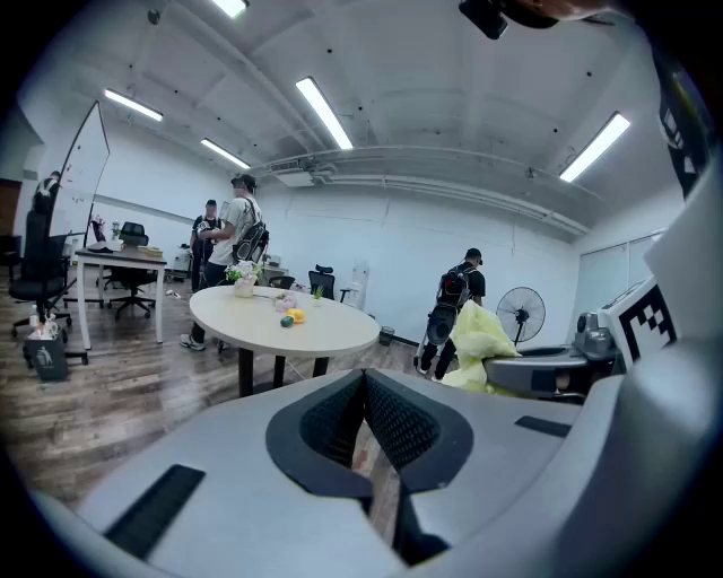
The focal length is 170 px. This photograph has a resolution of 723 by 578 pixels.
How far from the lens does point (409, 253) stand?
3226 millimetres

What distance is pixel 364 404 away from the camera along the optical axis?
0.096 metres

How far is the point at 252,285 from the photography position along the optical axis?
89.1cm

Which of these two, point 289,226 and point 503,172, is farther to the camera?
point 289,226

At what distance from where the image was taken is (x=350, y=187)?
3.710 meters

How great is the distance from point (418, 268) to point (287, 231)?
3.405 meters

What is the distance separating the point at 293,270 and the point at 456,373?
4.315 m

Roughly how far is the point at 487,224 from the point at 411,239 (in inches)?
61.78

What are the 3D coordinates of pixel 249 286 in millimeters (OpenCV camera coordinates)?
(-626, -8, 864)

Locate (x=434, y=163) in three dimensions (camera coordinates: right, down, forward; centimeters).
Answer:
(145.0, -244.5, 274.9)

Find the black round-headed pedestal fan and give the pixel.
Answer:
(520, 314)

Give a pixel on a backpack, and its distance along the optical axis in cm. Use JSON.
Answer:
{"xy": [453, 285], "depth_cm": 191.7}

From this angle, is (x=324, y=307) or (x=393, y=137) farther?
(x=393, y=137)

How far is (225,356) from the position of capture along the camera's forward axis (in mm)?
1412

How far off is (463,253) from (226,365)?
3.870 m

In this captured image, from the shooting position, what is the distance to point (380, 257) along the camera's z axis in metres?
3.405

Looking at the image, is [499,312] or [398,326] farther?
[398,326]

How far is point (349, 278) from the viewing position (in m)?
3.579

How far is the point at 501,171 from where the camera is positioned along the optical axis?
220.1cm
